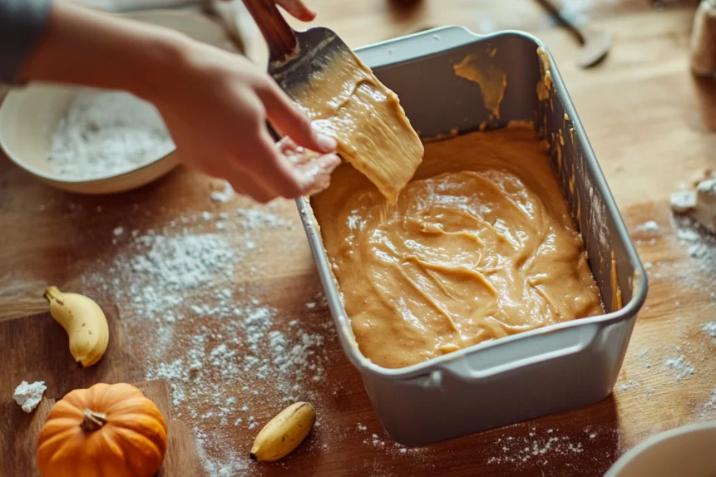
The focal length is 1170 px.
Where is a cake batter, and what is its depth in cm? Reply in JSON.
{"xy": [457, 249], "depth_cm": 77.5}
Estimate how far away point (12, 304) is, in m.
0.803
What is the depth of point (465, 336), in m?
0.728
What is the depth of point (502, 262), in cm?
76.5
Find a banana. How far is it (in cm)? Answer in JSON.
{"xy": [80, 325], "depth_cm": 77.1}
